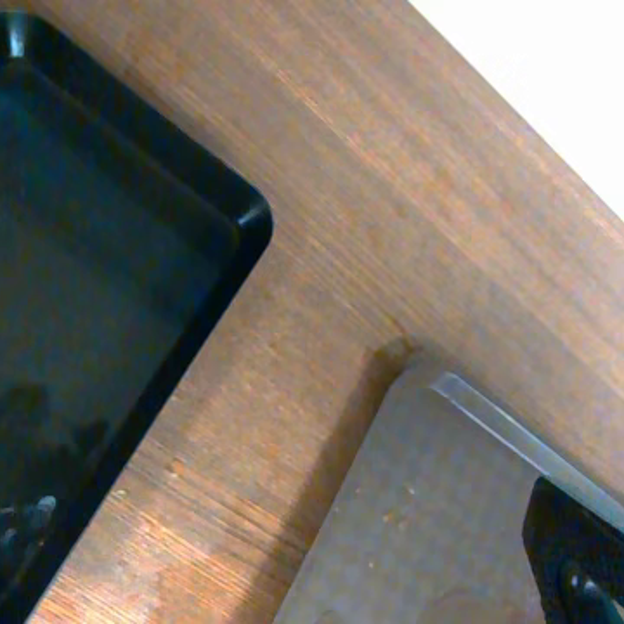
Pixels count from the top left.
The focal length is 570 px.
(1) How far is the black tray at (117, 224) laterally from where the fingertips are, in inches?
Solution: 3.1 inches left.
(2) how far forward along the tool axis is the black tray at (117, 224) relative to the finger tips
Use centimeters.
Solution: ~25.0 centimeters.
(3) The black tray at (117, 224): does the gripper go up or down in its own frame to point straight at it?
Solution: Down.
